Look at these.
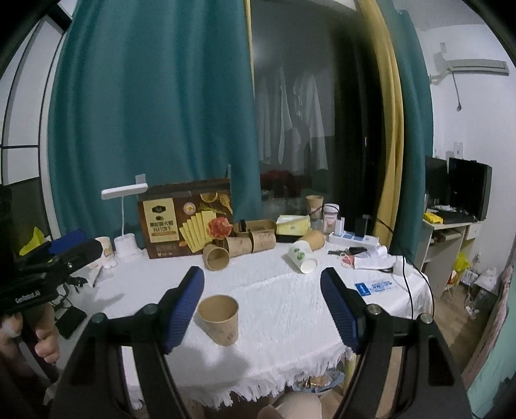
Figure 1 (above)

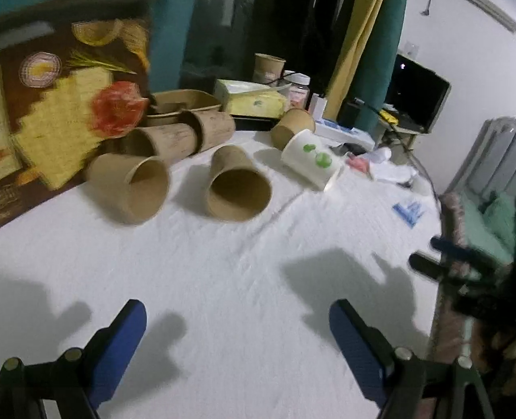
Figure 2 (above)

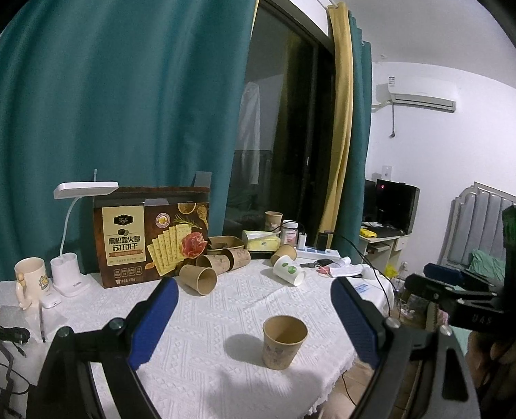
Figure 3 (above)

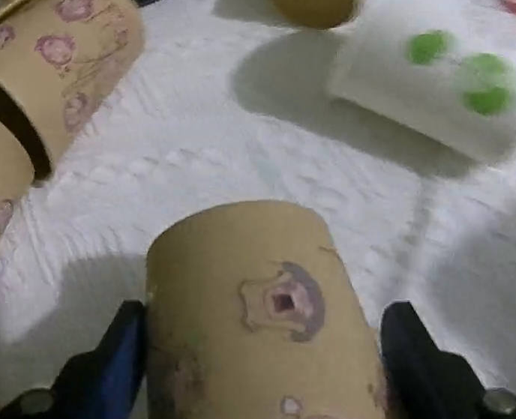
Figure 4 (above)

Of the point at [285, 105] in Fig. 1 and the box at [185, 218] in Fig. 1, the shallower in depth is the box at [185, 218] in Fig. 1.
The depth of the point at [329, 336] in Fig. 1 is 328 mm.
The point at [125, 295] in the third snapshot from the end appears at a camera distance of 190 mm.
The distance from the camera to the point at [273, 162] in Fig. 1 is 1221 mm.
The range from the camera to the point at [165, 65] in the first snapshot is 519 mm.
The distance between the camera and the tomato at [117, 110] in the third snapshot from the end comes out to 271 mm.
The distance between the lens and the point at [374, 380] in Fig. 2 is 63 mm.
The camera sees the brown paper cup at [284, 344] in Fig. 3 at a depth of 260 mm.
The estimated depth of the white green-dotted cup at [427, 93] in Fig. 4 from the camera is 179 mm.
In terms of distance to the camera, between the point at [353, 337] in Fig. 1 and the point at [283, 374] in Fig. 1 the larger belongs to the point at [283, 374] in Fig. 1.
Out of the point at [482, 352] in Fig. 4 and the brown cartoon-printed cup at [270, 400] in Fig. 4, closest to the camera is the brown cartoon-printed cup at [270, 400] in Fig. 4.
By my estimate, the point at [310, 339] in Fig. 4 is 91 mm from the camera.
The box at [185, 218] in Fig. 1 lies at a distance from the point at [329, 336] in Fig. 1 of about 550 mm.
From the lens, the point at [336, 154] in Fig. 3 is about 1176 mm away.
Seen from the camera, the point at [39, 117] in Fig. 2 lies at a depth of 182 mm.
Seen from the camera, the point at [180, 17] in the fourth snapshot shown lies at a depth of 262 mm.
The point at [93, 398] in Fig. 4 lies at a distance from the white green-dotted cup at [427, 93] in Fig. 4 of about 166 mm.
